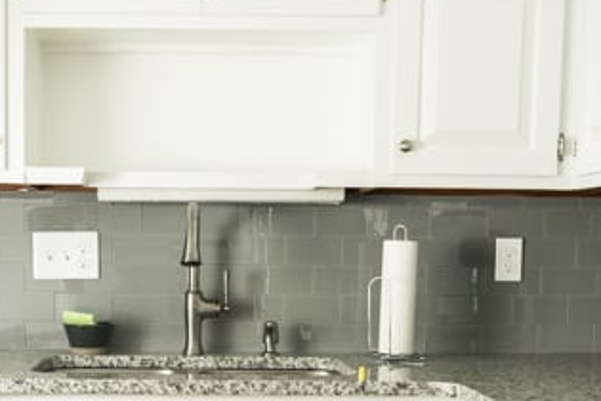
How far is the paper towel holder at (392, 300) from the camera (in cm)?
258.0
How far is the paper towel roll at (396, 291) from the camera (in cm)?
235.2
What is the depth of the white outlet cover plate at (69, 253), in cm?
254.3
